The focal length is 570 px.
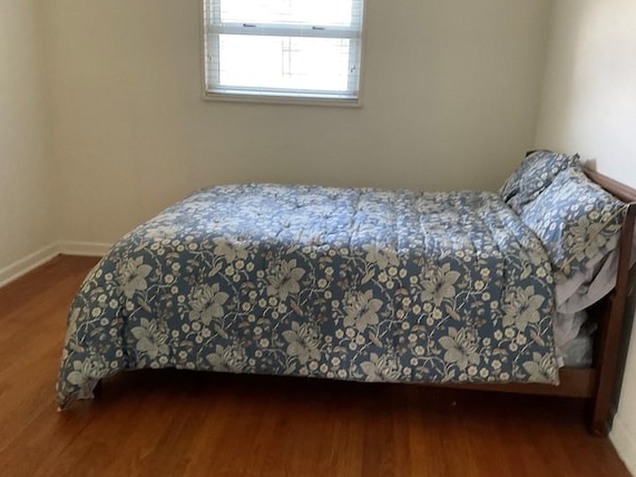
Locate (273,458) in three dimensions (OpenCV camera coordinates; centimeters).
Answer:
(-14, 71, 184)

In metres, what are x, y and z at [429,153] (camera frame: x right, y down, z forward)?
(0.68, -0.52, 3.45)

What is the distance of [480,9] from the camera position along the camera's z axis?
3.21 metres

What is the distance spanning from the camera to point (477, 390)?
220 centimetres

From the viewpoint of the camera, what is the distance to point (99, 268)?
6.81 feet

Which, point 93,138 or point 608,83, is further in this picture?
point 93,138

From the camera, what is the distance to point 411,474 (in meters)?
1.79

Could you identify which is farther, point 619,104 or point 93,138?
point 93,138

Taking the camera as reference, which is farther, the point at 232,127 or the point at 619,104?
the point at 232,127

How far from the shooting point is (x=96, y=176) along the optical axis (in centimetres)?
368

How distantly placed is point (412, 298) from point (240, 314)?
618 millimetres

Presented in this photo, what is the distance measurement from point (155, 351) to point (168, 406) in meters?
0.22

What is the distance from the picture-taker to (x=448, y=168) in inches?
136

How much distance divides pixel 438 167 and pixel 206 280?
6.26ft

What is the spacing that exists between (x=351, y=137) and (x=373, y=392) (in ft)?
5.73

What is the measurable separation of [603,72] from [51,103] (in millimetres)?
3125

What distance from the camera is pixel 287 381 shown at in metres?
2.29

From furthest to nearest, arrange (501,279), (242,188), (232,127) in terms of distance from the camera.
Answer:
(232,127)
(242,188)
(501,279)

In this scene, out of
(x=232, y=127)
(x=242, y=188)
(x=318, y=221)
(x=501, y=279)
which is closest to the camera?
(x=501, y=279)

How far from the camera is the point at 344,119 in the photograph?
3451 millimetres

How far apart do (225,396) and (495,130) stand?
2.22m

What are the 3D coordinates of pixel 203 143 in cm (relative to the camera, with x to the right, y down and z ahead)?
(-72, -60, 356)

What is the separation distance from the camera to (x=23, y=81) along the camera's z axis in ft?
10.9
